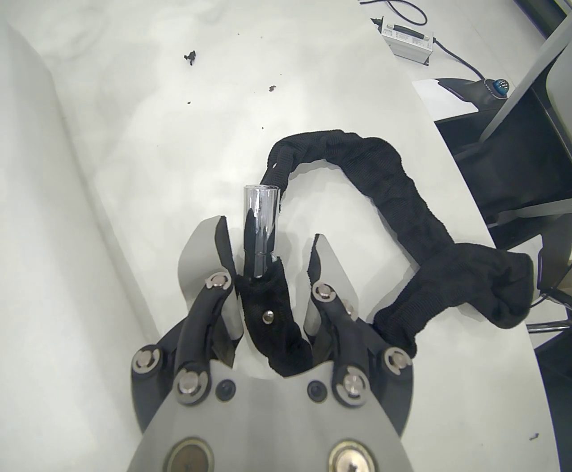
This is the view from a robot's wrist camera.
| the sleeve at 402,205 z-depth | 14.5 cm |
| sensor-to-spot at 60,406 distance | 10.1 cm |
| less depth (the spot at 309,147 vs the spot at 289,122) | the spot at 309,147 |
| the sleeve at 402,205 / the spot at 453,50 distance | 150.2 cm |
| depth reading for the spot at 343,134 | 14.2 cm |
